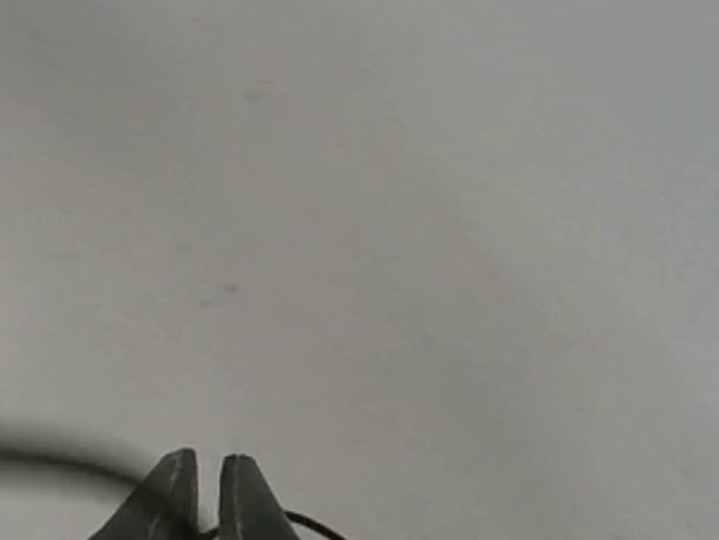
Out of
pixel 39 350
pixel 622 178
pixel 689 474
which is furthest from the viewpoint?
pixel 622 178

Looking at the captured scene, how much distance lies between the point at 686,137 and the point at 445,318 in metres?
0.114

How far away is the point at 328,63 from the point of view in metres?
0.379

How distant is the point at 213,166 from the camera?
356 mm

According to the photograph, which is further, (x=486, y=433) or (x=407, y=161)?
(x=407, y=161)

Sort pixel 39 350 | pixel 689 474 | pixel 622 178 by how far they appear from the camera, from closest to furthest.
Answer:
pixel 689 474, pixel 39 350, pixel 622 178

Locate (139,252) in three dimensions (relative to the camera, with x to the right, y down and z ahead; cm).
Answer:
(-8.0, -0.7, 33.9)

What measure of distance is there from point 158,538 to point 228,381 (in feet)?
0.703

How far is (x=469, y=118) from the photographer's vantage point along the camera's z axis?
36.6cm

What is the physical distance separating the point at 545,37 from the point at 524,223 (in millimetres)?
85

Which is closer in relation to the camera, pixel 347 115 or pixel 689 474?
pixel 689 474

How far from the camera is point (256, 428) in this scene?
30.7 centimetres

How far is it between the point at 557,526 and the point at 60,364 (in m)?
0.174

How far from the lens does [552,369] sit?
31.7 cm

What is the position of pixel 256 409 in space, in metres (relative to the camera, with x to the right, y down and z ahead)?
(-0.034, 0.047, 0.310)

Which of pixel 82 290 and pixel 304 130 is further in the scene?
pixel 304 130

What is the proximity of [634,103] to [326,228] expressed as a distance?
4.89 inches

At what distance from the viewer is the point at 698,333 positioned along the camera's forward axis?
1.062ft

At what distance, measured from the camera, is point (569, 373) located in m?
0.316

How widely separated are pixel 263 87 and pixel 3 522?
191 millimetres

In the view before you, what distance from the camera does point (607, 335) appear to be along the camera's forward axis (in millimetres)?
323

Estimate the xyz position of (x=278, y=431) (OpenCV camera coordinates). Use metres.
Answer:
(-0.027, 0.053, 0.306)

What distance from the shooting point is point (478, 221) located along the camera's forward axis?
344mm
